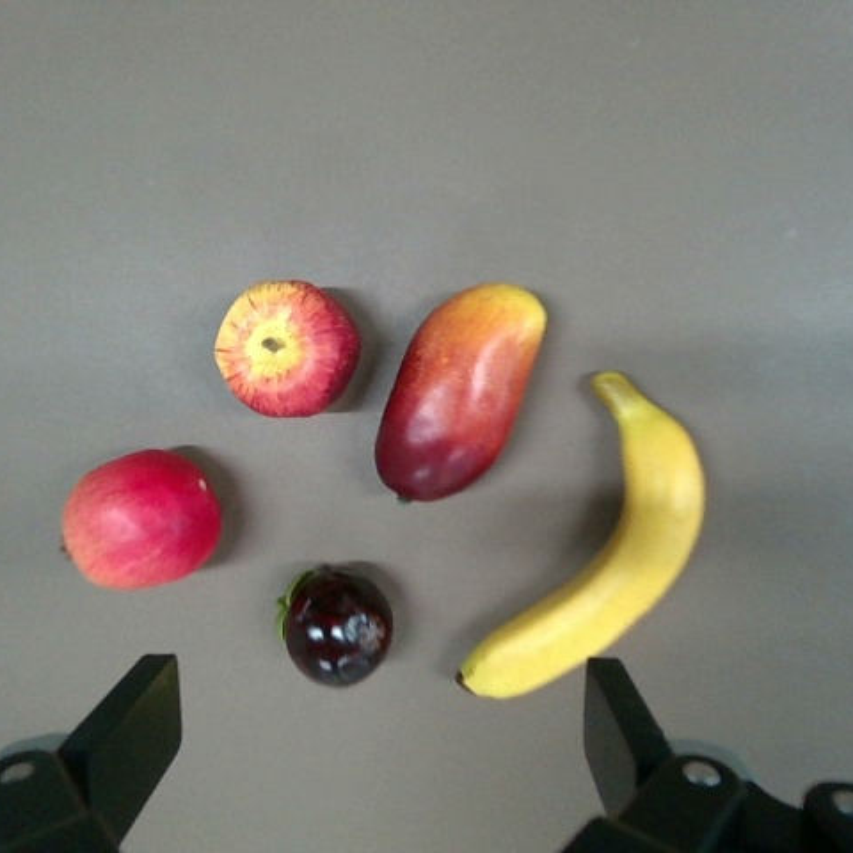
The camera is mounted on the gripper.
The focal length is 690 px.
Say the gripper slides left. Does it end up farther from the dark plum?
=> no
Imagine someone sliding the banana over to the apple. Right or left, in the image?
=> left
Between the mango and the red fruit seen at (x=139, y=519), which object is the farther one from the gripper's fingertips?
=> the red fruit
Should the gripper go down or up in the frame to widen its gap from the apple?
=> down
Which way, up or down in the image, would the banana have to slide to end up at the apple?
=> up
